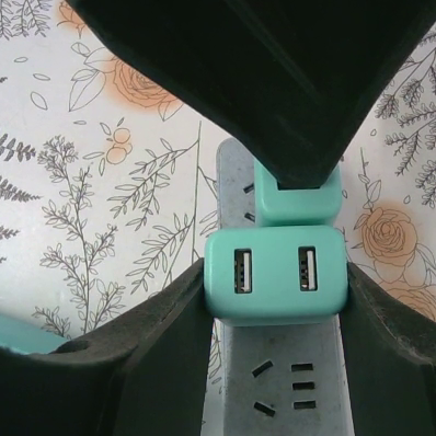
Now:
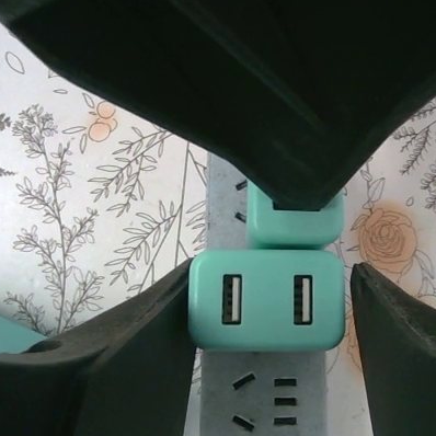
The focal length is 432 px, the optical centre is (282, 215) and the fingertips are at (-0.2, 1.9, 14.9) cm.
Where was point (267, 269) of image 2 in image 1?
[274, 243]
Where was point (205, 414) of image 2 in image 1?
[227, 402]
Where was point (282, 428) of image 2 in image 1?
[302, 412]
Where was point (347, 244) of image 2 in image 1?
[352, 242]
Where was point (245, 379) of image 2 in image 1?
[264, 366]
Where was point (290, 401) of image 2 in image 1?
[308, 385]
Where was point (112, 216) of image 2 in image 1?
[130, 230]
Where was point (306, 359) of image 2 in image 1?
[320, 343]
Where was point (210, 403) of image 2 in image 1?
[232, 391]
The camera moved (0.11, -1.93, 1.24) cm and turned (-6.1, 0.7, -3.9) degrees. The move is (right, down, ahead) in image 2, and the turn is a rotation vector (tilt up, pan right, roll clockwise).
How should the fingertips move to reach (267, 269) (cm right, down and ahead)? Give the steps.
In image 1: (274, 243)
Lens distortion: small
With the camera's turn undone = (274, 243) rotated by (6.1, -0.7, 3.9) degrees = (268, 196)
Shift in y = 196 - 269 = -73 px
Pixels from centre = 196 - 215 = -19 px
Depth = (focal length * move down - pixels from centre * move ahead) / shift = (432 * (-1.93) - (-19) * 1.24) / (-73) = (-833.76 - (-23.56)) / (-73) = -810.2 / (-73) = 11.1 cm
Right of the camera = (x - centre x) * depth / focal length = (267 - 282) * 11.1 / 432 = -0.4 cm
Down from the camera = (y - centre y) * depth / focal length = (269 - 215) * 11.1 / 432 = 1.4 cm
Offset = (right, down, depth) - fingertips = (-0.4, 1.4, 11.1) - (-0.2, 1.9, 14.9) = (-0.2, -0.5, -3.8) cm
Would the fingertips close on that exact spot? no
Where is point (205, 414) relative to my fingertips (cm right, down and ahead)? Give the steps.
In image 1: (227, 402)
Lens distortion: small
With the camera's turn undone = (227, 402) rotated by (6.1, -0.7, 3.9) degrees = (213, 346)
Shift in y = 346 - 414 = -68 px
Pixels from centre = 346 - 215 = 131 px
Depth = (focal length * move down - pixels from centre * move ahead) / shift = (432 * (-1.93) - 131 * 1.24) / (-68) = (-833.76 - 162.44) / (-68) = -996.2 / (-68) = 14.7 cm
Right of the camera = (x - centre x) * depth / focal length = (205 - 282) * 14.7 / 432 = -2.6 cm
Down from the camera = (y - centre y) * depth / focal length = (414 - 215) * 14.7 / 432 = 6.8 cm
Offset = (right, down, depth) - fingertips = (-2.6, 6.8, 14.7) - (-0.2, 1.9, 14.9) = (-2.4, 4.9, -0.2) cm
Would the fingertips close on that exact spot? no
